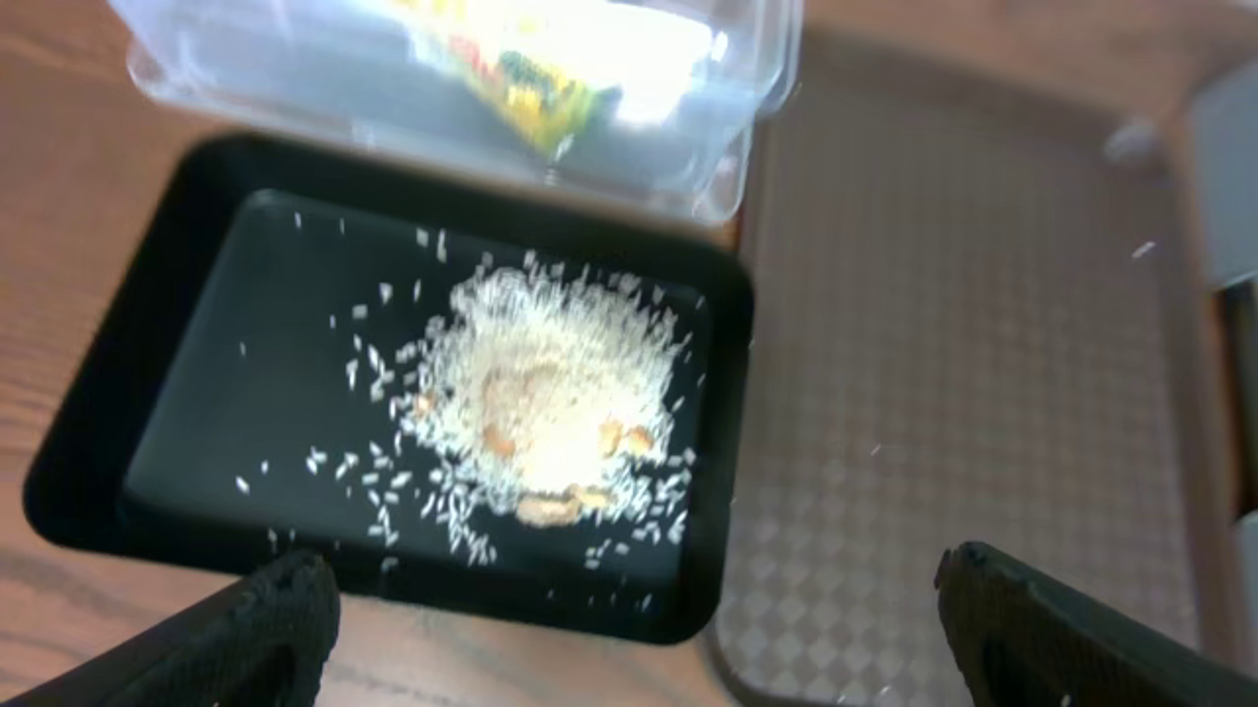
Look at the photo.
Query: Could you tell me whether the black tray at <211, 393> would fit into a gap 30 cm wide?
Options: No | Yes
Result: Yes
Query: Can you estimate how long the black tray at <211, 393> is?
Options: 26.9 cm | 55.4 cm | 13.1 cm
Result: 26.9 cm
